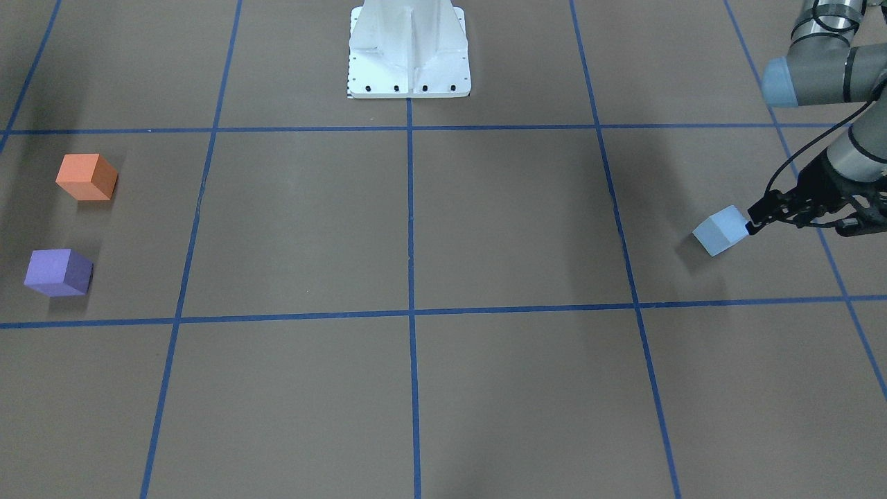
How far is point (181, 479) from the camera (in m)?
0.713
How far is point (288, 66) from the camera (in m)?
1.051
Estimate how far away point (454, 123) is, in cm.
100.8
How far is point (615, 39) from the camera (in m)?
1.131
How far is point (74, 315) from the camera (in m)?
0.808
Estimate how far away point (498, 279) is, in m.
0.872
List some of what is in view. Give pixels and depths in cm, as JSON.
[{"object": "purple foam block", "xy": [56, 273], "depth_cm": 77.2}, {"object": "orange foam block", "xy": [86, 177], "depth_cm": 84.4}]
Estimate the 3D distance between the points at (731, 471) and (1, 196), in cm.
135.3
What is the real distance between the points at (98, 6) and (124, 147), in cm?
41.3
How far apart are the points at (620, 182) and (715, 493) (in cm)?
56.8
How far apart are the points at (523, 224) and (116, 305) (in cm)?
73.3
